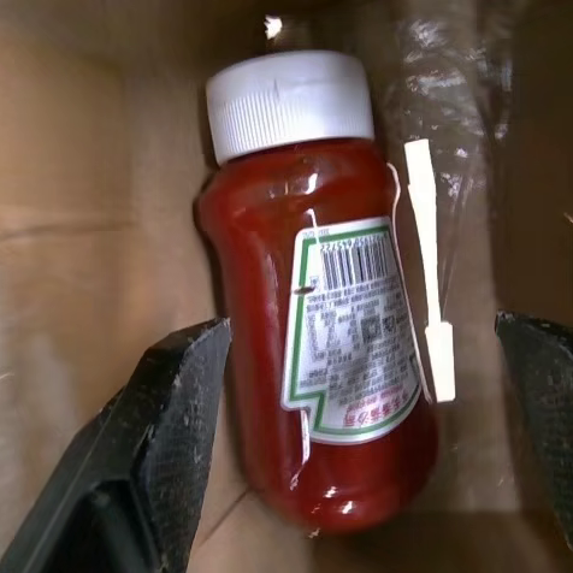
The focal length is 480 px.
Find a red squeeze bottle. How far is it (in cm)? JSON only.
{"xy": [340, 433], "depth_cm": 13.1}
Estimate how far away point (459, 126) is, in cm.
15.0
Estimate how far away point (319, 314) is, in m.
0.125
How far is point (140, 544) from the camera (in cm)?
6.4
